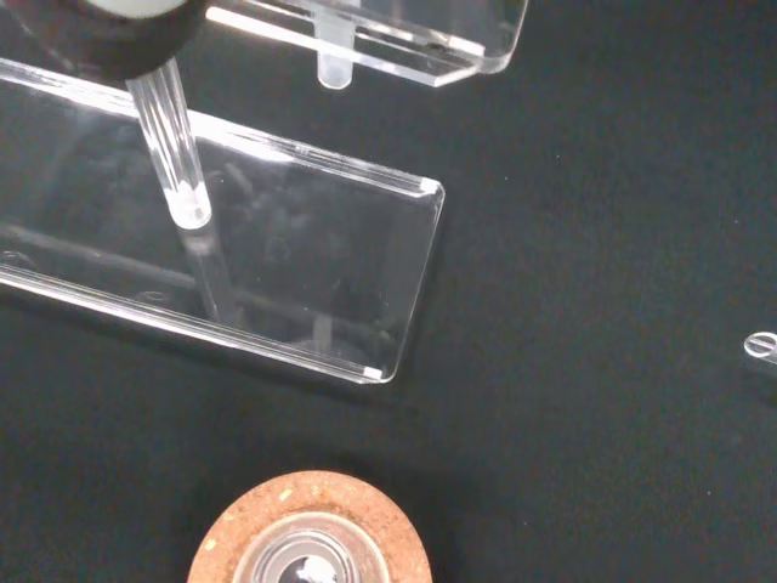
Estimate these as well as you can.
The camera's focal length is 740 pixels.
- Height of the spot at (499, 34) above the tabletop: 18 cm.
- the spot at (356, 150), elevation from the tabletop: 0 cm.
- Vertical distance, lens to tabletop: 28 cm.
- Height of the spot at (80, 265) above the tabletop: 0 cm.
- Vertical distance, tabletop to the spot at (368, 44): 17 cm.
